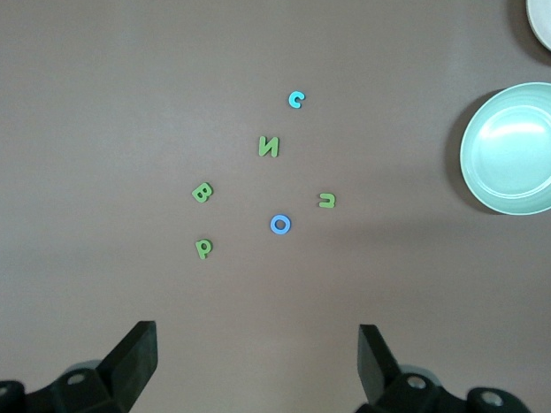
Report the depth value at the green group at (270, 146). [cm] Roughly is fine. Around 55 centimeters.
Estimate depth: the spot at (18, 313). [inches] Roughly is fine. Around 25 inches.
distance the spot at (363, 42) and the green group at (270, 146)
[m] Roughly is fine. approx 0.21 meters
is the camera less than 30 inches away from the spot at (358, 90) yes
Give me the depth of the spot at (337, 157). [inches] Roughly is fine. 22 inches or so.
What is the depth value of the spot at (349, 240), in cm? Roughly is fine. It's 57 centimeters away.
